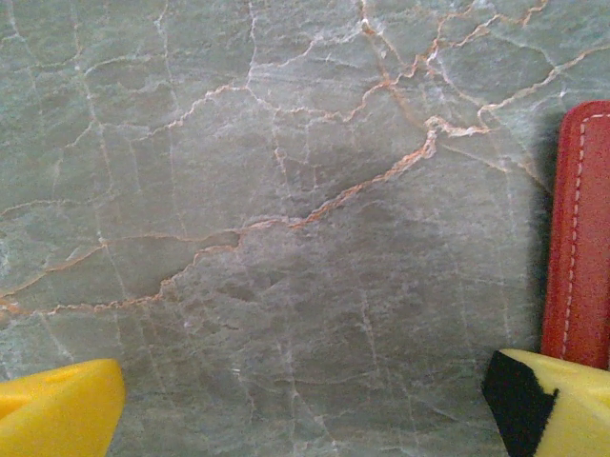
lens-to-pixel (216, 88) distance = 9.2 cm
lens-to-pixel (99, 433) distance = 8.4 cm
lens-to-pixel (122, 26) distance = 9.3 cm
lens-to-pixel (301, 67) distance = 9.0 cm
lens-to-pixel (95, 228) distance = 9.9 cm
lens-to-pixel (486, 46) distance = 8.6 cm
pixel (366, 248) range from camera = 9.3 cm
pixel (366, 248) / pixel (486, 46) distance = 5.5 cm
